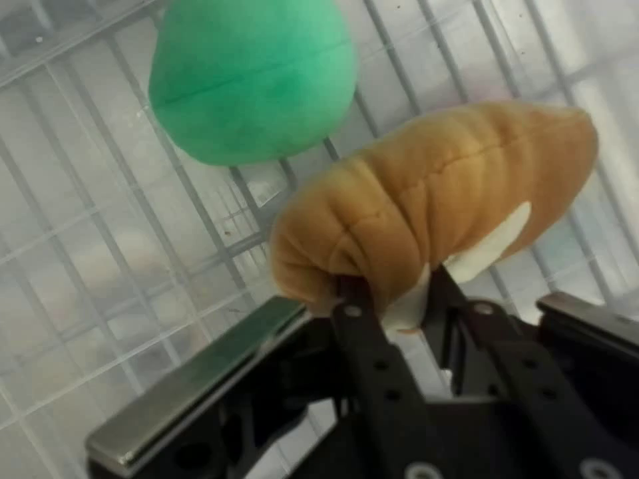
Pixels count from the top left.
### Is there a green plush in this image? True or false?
true

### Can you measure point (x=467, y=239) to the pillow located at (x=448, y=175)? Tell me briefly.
It's about 0.022 m.

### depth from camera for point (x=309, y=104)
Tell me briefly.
It's roughly 0.152 m from the lens.

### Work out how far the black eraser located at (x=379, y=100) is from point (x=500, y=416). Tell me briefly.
This photo doesn't show any black eraser.

